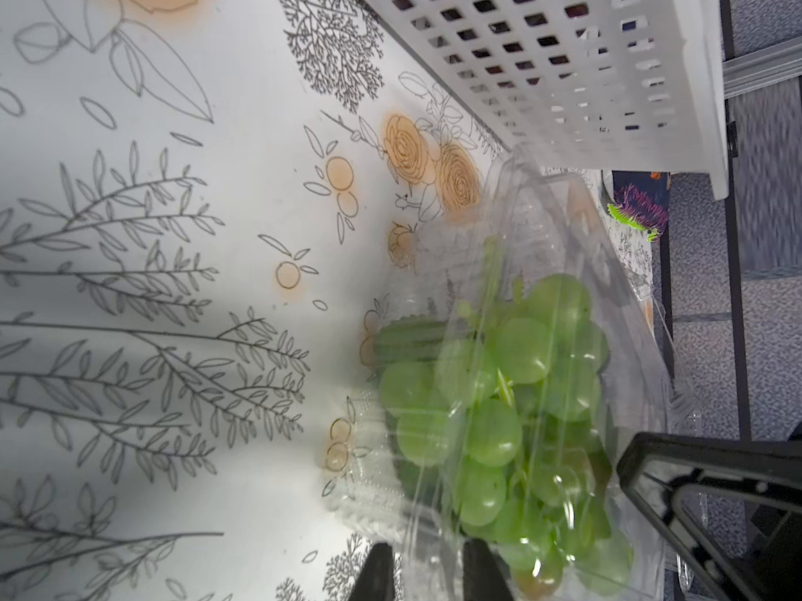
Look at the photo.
Input: Gust hitting the white basket at <567, 34> on its centre-facing side: would it move left or right in the photo?
Output: right
Input: To reach the leaf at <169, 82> from the image centre, should the gripper move away from or towards the image's right edge?
Output: away from
